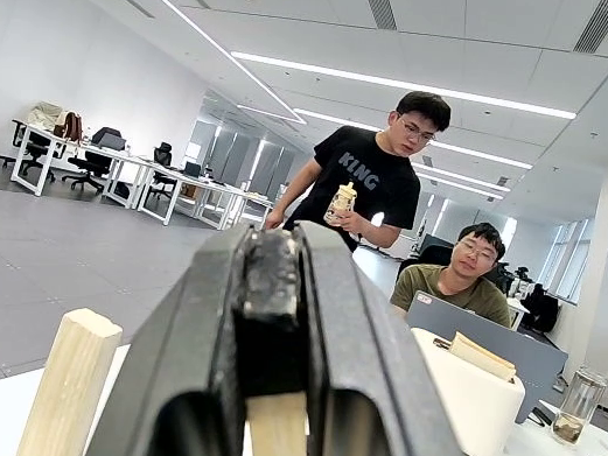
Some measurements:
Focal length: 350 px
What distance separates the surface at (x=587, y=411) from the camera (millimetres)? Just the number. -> 887
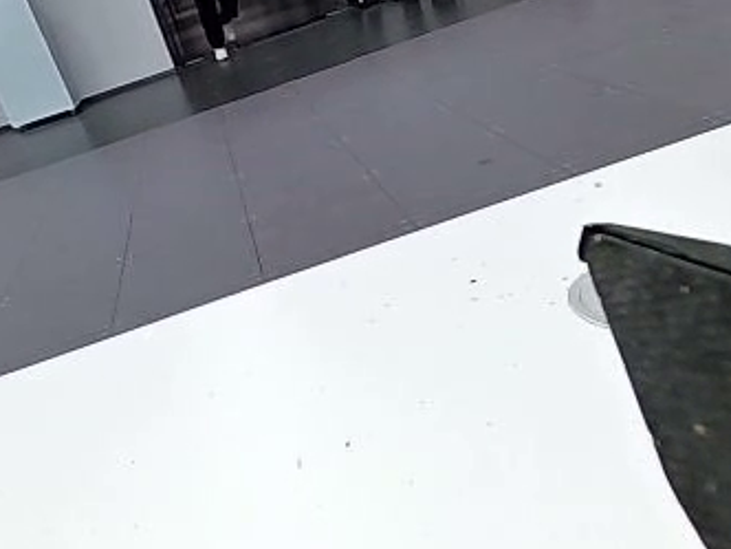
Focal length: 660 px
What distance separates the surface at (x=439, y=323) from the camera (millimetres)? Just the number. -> 413
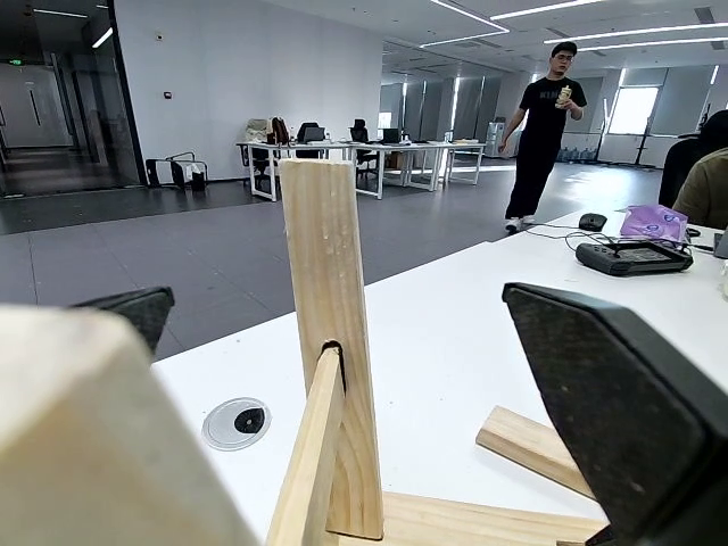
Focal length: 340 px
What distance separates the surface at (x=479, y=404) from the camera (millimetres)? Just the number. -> 367
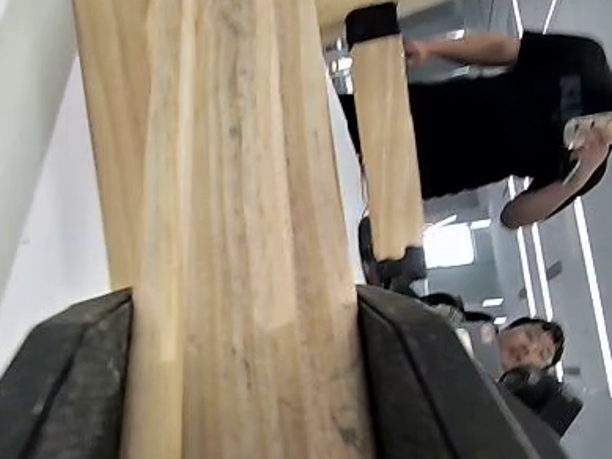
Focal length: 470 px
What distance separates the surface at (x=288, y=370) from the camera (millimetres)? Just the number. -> 75
